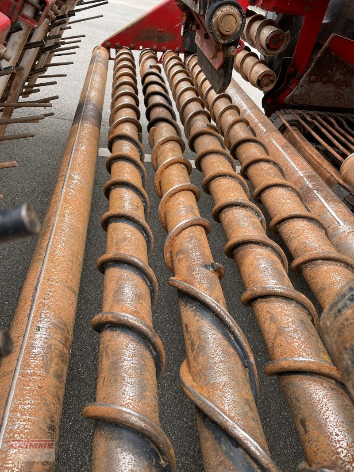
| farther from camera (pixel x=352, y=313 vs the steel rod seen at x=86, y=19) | the steel rod seen at x=86, y=19 |
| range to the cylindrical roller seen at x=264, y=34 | 8.0 ft |
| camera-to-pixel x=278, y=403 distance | 5.7 ft |
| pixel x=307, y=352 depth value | 4.7 ft |
